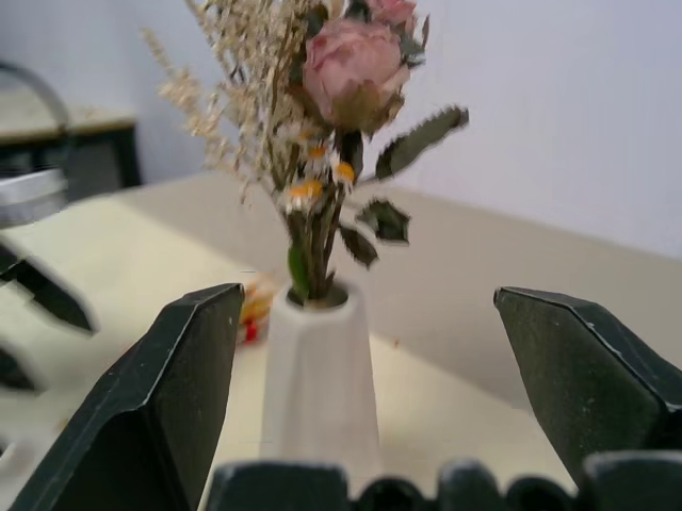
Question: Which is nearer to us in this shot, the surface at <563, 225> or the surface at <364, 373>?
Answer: The surface at <364, 373> is in front.

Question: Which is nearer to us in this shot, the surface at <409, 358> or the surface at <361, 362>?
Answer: The surface at <361, 362> is in front.

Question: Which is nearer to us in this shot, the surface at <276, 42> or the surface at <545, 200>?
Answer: The surface at <276, 42> is in front.

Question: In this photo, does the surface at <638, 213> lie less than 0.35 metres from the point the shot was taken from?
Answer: No

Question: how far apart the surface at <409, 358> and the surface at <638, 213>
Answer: 0.401 metres or so.

